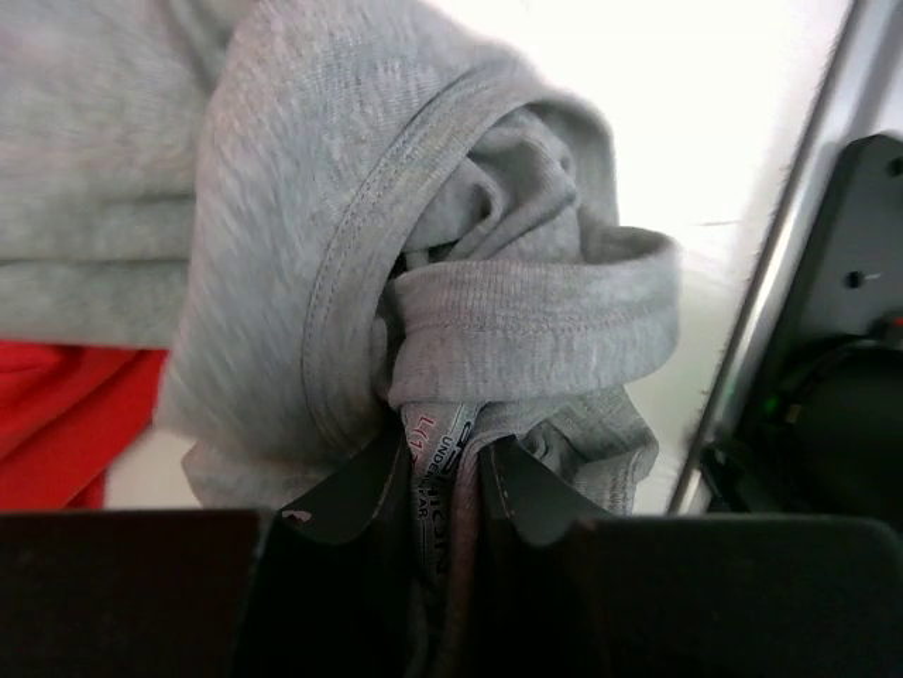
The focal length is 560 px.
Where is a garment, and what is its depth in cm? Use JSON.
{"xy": [412, 246], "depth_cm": 12.1}
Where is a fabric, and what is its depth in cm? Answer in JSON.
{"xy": [74, 403], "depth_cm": 15.3}
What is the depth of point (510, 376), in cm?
10.6
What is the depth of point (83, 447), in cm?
16.0
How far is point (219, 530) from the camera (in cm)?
3.4
